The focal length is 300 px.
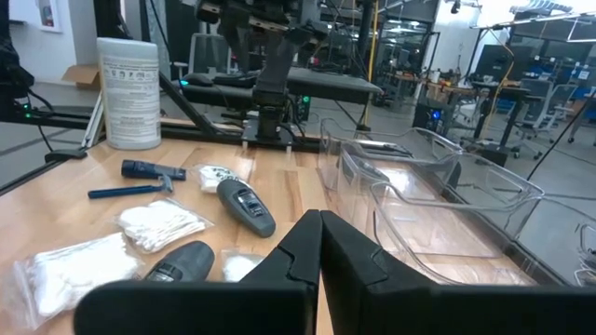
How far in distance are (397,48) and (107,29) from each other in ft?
18.534

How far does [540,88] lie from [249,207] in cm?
547.8

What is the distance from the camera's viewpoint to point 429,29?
5192 millimetres

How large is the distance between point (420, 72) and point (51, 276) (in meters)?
5.988

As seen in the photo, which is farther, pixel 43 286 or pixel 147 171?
pixel 147 171

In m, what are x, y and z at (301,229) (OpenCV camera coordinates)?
(0.002, 0.017, 0.086)

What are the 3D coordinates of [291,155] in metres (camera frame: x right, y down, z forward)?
(-0.008, -0.033, 0.722)

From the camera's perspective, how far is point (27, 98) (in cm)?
69.9

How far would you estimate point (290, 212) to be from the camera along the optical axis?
1.558 ft

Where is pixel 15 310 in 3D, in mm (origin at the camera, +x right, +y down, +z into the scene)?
(-233, 117, 250)

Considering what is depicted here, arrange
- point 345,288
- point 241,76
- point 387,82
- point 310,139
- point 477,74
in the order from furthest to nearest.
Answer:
point 387,82 > point 477,74 > point 241,76 > point 310,139 > point 345,288

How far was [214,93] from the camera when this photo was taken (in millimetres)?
1087

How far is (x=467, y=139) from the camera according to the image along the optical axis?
471.2 cm

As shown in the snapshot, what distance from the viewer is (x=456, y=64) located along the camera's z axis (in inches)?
203.91

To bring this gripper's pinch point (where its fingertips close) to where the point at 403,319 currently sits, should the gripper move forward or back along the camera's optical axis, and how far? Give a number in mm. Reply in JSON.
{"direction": "back", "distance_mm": 67}

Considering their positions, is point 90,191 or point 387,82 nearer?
point 90,191

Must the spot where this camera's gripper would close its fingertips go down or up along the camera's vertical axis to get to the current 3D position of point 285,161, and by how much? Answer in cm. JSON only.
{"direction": "up", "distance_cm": 3.7}

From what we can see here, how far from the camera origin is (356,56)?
146.4 cm

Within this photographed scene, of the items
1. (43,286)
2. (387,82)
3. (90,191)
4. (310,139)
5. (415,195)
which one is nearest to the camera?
(43,286)

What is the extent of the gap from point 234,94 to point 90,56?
5554 millimetres

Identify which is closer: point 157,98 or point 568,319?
point 568,319

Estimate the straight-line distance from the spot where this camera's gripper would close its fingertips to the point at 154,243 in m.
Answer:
0.294

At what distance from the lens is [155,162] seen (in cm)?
58.4

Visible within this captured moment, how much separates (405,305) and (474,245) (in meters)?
0.491

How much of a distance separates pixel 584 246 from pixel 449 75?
542.3cm

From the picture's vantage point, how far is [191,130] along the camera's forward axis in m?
0.747

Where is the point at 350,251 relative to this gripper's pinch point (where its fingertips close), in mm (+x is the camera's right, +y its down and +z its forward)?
(3, 1, -37)
